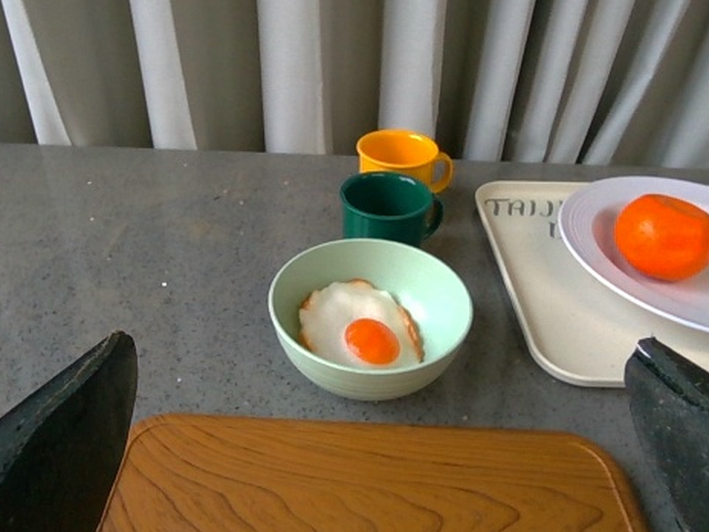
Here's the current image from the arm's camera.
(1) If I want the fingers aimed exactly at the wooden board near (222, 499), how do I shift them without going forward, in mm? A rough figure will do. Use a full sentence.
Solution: Move 61 millimeters to the left and 216 millimeters down to align with the wooden board near (222, 499).
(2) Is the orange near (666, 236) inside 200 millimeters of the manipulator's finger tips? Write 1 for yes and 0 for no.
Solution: 0
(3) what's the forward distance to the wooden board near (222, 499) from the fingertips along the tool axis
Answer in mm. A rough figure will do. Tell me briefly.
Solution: About 128 millimeters.
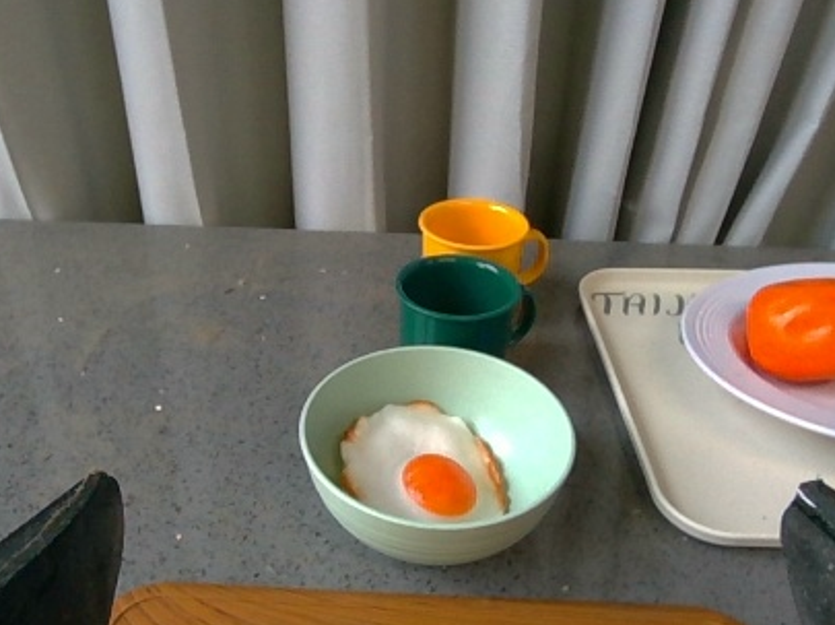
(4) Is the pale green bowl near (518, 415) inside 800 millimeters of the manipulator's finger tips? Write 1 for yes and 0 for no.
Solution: 1
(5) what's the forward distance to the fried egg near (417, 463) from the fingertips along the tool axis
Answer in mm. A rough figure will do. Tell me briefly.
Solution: About 247 millimeters.
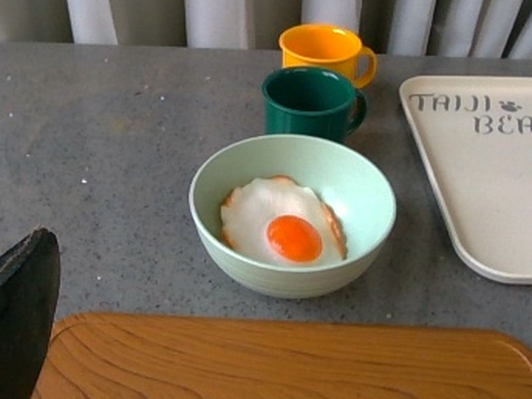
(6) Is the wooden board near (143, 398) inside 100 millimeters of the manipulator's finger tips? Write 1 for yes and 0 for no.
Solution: 0
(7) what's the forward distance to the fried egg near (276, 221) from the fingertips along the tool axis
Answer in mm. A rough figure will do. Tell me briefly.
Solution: About 247 millimeters.
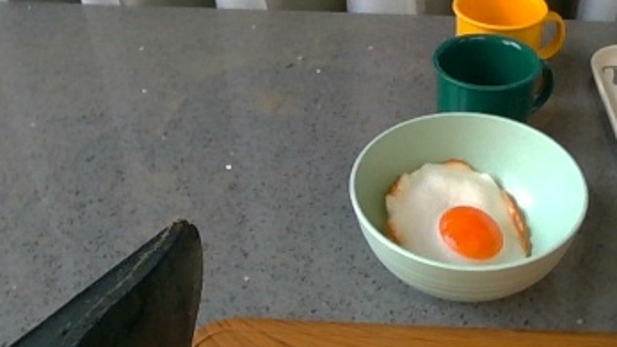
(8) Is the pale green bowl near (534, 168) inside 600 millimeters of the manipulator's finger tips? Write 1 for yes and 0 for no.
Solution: 1
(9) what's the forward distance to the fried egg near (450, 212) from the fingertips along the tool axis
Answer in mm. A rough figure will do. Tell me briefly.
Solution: About 244 millimeters.
